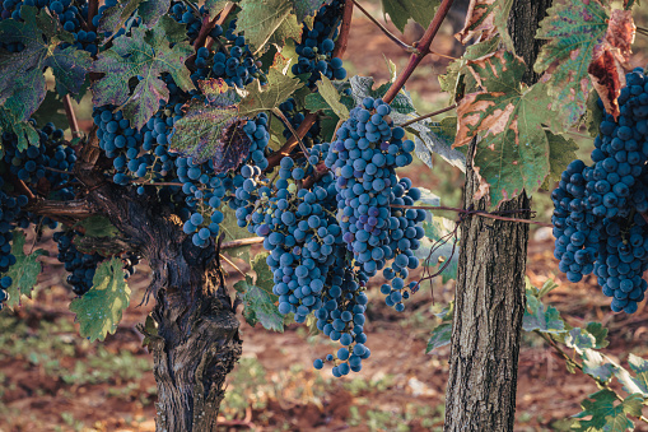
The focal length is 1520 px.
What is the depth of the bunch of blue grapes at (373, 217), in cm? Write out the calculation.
Edges: (353, 108), (399, 304)
Physical span ≈ 25.7 cm
Span in the image = √((399 − 353)² + (304 − 108)²) = 201 px
Depth = focal length × physical span ÷ span in the image = 1520 × 25.7 ÷ 201 = 194.3 cm
